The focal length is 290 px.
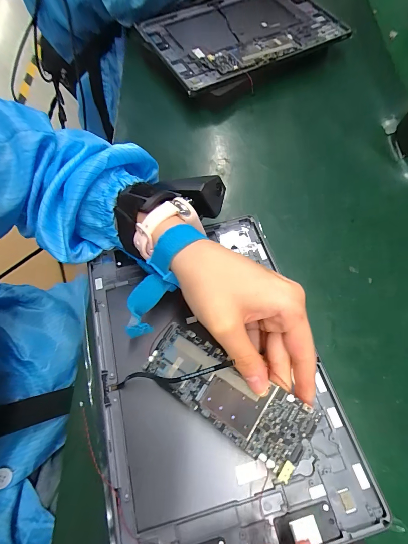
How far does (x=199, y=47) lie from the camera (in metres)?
0.39

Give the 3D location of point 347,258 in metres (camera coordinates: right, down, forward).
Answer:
(0.147, -0.013, 0.296)

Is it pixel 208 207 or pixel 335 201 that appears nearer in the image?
pixel 208 207

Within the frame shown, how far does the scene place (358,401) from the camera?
239 mm

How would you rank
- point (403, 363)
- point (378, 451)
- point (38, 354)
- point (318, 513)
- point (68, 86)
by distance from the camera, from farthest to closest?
point (68, 86)
point (38, 354)
point (403, 363)
point (378, 451)
point (318, 513)

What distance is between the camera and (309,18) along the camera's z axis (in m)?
0.42

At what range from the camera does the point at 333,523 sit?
16.9cm

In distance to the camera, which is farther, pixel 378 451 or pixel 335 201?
pixel 335 201

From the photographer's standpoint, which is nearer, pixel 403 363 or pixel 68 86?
pixel 403 363

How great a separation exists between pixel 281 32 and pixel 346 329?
400 millimetres

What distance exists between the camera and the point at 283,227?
31.1 centimetres

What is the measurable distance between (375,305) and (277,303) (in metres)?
0.16

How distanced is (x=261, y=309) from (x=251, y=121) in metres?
0.29

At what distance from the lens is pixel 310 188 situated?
0.33 meters

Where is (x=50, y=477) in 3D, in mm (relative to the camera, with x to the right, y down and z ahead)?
(-189, 254, 341)

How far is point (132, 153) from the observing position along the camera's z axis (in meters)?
0.25

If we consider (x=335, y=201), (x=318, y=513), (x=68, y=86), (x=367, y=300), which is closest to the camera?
(x=318, y=513)

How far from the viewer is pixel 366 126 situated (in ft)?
1.17

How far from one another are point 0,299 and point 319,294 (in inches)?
16.28

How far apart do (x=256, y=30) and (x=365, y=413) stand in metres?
0.47

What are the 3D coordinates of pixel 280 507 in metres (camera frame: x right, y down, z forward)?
(0.050, 0.151, 0.176)

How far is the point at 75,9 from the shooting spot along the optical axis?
50.5 cm

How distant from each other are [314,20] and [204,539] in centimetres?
59.0
